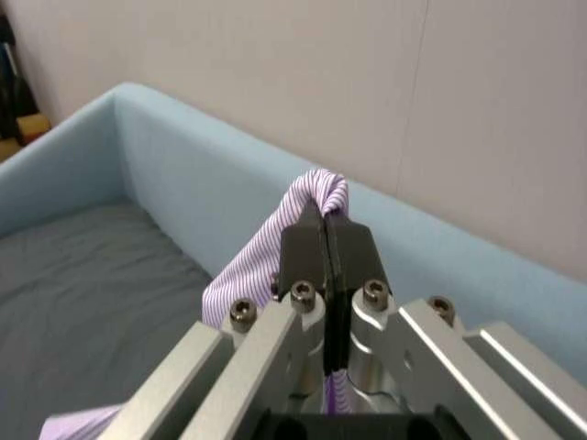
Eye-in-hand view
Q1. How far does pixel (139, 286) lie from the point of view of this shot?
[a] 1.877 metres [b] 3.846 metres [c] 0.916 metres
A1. [c]

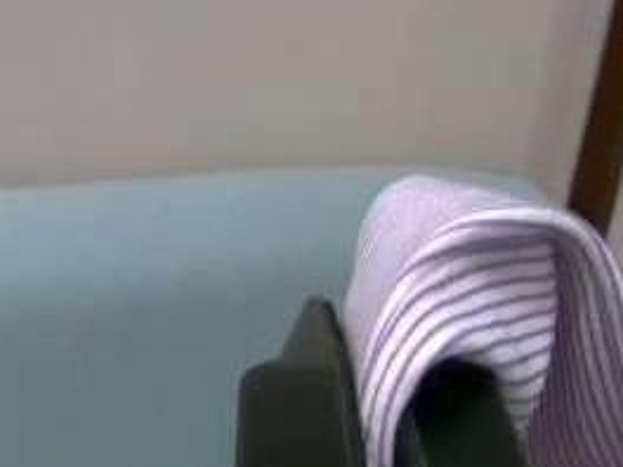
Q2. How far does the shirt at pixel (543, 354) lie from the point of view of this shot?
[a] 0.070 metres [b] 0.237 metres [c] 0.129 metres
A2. [c]

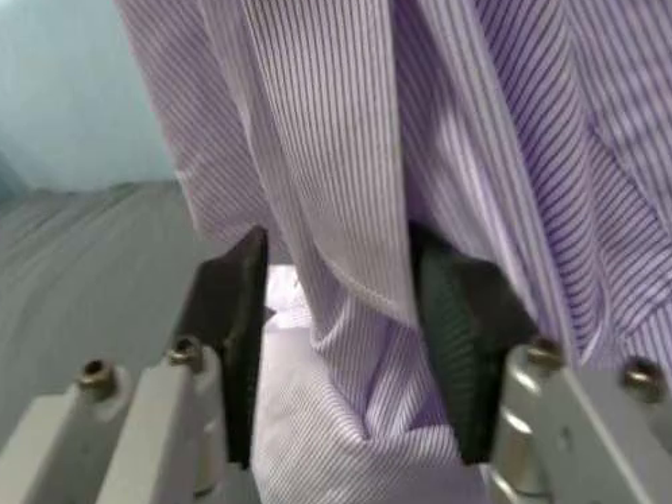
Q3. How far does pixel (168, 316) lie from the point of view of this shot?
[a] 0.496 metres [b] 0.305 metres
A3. [a]

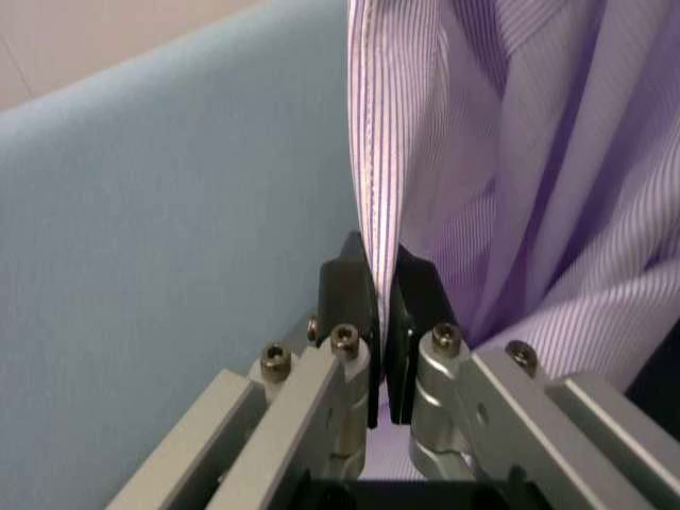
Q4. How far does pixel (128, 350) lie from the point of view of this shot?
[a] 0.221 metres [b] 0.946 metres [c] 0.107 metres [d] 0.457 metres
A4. [d]

